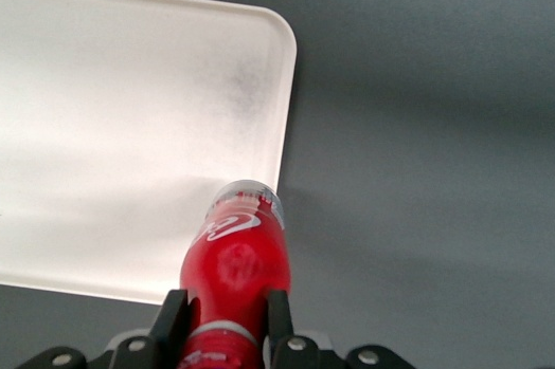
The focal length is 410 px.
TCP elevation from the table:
212mm
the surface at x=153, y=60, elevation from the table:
0mm
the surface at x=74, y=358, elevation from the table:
262mm
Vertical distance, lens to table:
359mm
